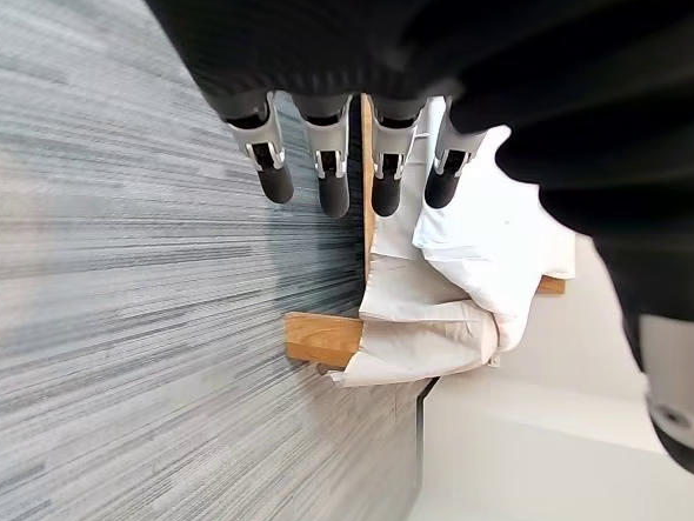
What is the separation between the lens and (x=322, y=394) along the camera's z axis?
1.103 meters

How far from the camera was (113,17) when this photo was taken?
55.3cm

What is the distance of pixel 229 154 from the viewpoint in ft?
2.470

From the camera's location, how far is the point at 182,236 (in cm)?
66.7

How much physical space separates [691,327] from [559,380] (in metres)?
2.253

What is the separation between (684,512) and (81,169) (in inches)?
88.11

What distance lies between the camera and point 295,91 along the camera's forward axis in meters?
0.080

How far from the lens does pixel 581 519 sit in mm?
1558

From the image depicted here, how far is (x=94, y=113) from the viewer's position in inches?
21.09

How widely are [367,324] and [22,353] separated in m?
0.560

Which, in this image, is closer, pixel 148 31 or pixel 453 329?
pixel 148 31

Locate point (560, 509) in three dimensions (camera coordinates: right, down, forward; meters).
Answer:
(0.964, 1.128, 1.596)

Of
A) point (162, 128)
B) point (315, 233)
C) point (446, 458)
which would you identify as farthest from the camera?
point (446, 458)

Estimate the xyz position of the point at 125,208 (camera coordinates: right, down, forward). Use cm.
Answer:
(-34.0, -7.9, 57.9)

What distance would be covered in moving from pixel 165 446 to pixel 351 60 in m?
0.760

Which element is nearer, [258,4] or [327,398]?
[258,4]

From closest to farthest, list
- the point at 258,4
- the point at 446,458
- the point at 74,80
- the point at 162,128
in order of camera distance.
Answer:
the point at 258,4 → the point at 74,80 → the point at 162,128 → the point at 446,458

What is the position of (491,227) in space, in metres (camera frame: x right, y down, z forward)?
(0.248, -0.057, 0.627)

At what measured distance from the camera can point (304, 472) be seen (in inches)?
40.90

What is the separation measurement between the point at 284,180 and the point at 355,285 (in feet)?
3.645

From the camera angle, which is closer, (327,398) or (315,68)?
(315,68)

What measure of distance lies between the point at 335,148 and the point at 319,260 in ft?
3.031

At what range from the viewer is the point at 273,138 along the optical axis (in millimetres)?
123
